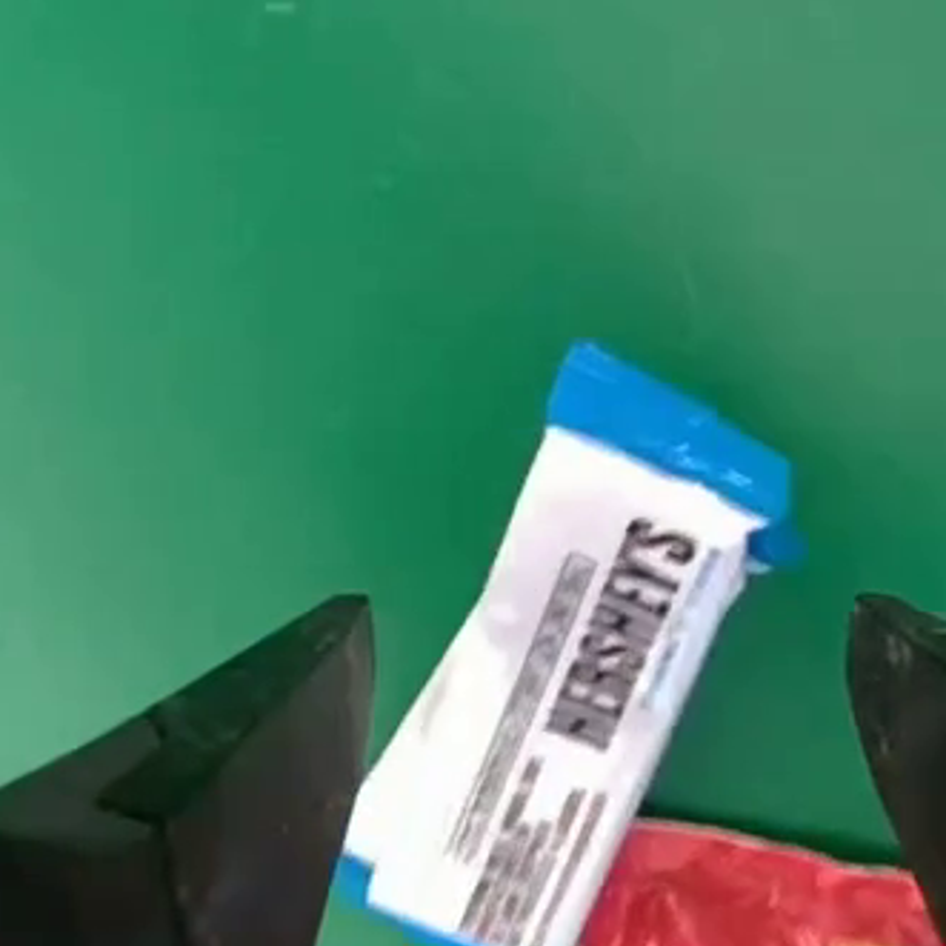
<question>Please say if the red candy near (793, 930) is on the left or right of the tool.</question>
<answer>right</answer>
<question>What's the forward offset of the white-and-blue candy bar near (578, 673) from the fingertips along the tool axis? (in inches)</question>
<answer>0.5 in</answer>
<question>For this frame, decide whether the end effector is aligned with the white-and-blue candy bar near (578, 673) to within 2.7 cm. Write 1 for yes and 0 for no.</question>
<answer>1</answer>
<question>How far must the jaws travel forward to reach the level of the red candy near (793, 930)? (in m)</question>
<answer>0.010 m</answer>
